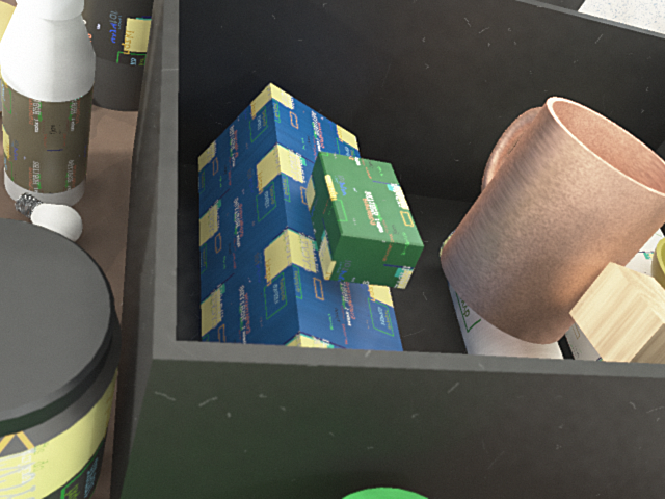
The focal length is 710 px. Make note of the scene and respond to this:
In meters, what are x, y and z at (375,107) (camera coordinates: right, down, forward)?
(0.028, -0.093, 0.465)

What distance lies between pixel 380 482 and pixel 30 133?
25.5cm

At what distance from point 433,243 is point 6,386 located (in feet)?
1.099

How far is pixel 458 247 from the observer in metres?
0.382

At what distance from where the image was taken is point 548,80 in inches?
18.31

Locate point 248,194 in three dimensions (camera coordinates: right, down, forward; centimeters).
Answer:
(-4.5, -2.9, 38.3)

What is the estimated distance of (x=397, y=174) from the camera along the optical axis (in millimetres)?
516

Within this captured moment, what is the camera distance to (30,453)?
0.236 metres

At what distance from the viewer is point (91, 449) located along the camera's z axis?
0.912 feet

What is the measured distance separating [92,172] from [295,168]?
0.506 feet

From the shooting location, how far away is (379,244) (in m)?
0.311

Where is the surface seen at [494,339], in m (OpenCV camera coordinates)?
(0.094, 0.052, 0.408)

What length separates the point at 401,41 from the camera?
427mm

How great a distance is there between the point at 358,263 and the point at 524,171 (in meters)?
0.099

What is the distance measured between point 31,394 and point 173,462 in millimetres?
52

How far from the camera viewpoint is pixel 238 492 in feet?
0.900

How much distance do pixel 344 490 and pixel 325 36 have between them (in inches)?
10.16

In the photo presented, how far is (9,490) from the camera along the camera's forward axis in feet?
0.818
